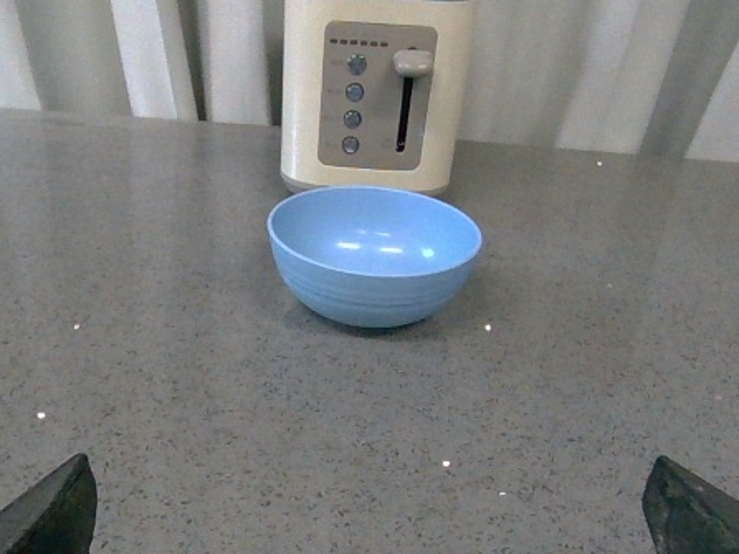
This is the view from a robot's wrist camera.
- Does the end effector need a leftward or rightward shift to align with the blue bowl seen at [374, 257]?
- Right
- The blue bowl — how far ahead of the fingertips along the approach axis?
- 35.9 centimetres
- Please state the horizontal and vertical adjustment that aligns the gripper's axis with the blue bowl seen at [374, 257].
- 4.3 centimetres to the right / 11.4 centimetres down
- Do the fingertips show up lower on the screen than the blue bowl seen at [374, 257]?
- Yes
